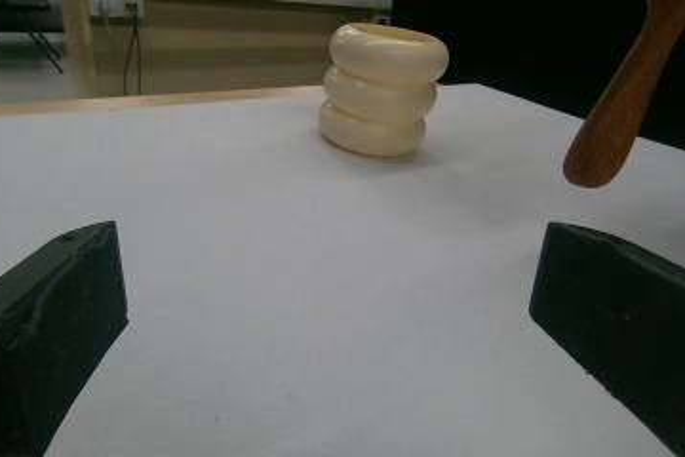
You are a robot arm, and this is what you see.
Q: At what distance from the camera does the brush at x=617, y=105 appear? (Unit: centimetres) Number only.
A: 23.4
Q: Before the grasp: does the cup at x=383, y=90 fit within a 20 cm grip aperture?
A: Yes
Q: Report the depth value at the cup at x=383, y=90. (Unit: centimetres) Number only.
A: 34.6
